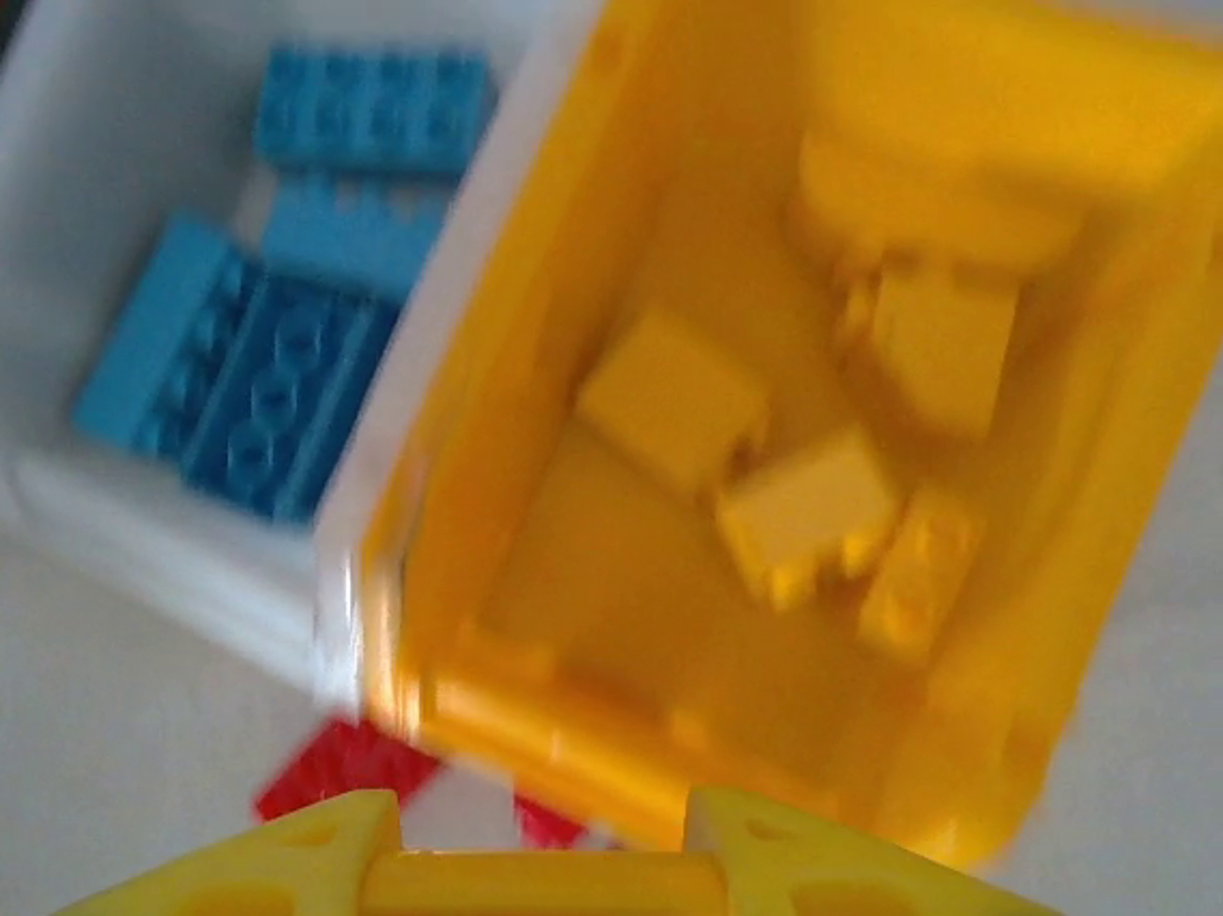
### If this photo were mirrored left-to-right, would the red lego at pixel (349, 757) appear on the left or right of the yellow brick at pixel (669, 398)?
right

### Which of the red lego at pixel (349, 757) or the yellow brick at pixel (669, 398) leaves more empty space between itself and the top of the image?
the red lego

### Suppose two grippers wait at opposite side edges of the image. Which one, right or left, has the shorter reach to the yellow-orange bin at pixel (835, 188)?
right

### With sorted(objs, key=lambda o: -o.x), would the yellow-orange bin at pixel (835, 188) appear after or before a detection at the image's centre column?
before

### In the horizontal range covered by the red lego at pixel (349, 757) and the yellow brick at pixel (669, 398), is the yellow brick at pixel (669, 398) at the left or right end?
right

